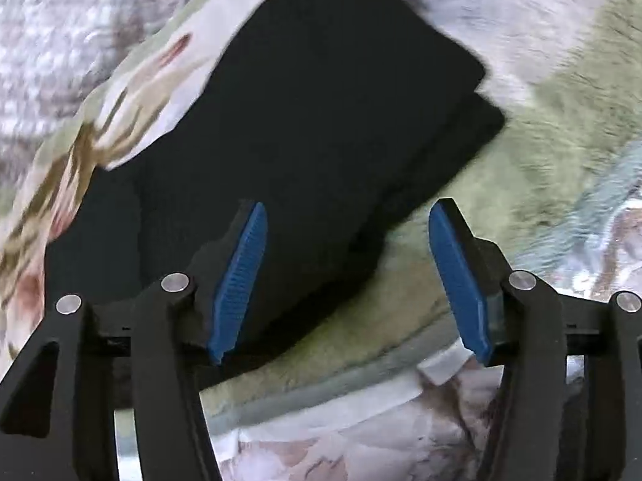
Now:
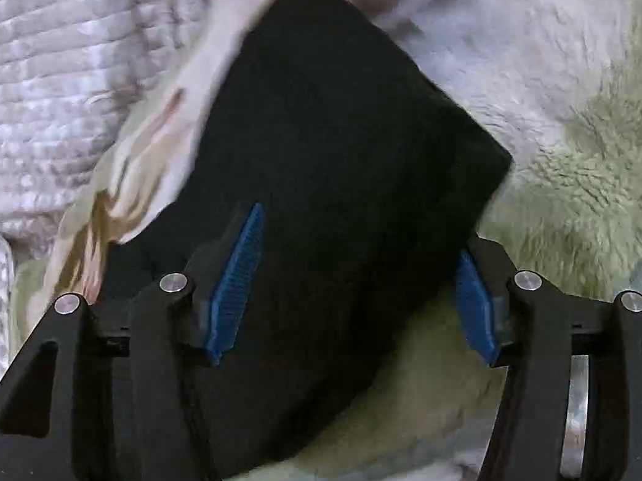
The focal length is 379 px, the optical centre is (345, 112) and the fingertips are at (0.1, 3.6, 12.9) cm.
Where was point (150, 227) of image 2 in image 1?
[141, 155]
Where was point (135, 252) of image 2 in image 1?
[122, 180]
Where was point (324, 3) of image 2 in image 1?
out of view
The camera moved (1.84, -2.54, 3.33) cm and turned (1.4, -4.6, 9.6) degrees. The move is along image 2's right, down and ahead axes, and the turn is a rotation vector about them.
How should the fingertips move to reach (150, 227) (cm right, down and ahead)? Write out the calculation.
In image 1: (141, 155)
Lens distortion: too large to triangulate
Depth by eye ≈ 26.8 cm
Right of the camera ≈ -15.8 cm
Down from the camera ≈ 9.3 cm
Offset = (right, down, depth) − fingertips = (-15.8, 9.3, 26.8) − (0.1, 3.6, 12.9) = (-15.9, 5.7, 13.9) cm
Is that point where the fingertips would close? no
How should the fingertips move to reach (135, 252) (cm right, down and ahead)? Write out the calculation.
In image 1: (122, 180)
Lens distortion: too large to triangulate
Depth by eye ≈ 26.7 cm
Right of the camera ≈ -17.7 cm
Down from the camera ≈ 11.7 cm
Offset = (right, down, depth) − fingertips = (-17.7, 11.7, 26.7) − (0.1, 3.6, 12.9) = (-17.8, 8.1, 13.8) cm
Is that point where the fingertips would close? no
